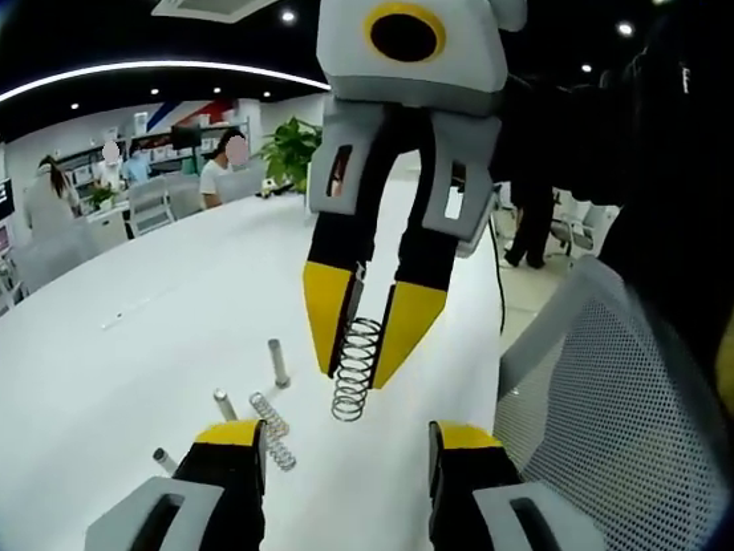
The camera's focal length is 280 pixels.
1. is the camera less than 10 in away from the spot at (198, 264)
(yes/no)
no
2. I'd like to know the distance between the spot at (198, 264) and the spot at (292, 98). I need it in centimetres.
Roughly 639.9 cm.
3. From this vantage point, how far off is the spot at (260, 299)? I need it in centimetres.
Somewhere near 42.8 cm.
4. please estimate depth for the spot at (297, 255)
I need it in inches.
The camera is 23.7 in from the spot at (297, 255).
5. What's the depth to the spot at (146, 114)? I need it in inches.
I'd estimate 125.9 in.
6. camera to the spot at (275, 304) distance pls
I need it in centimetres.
41.7 cm from the camera.
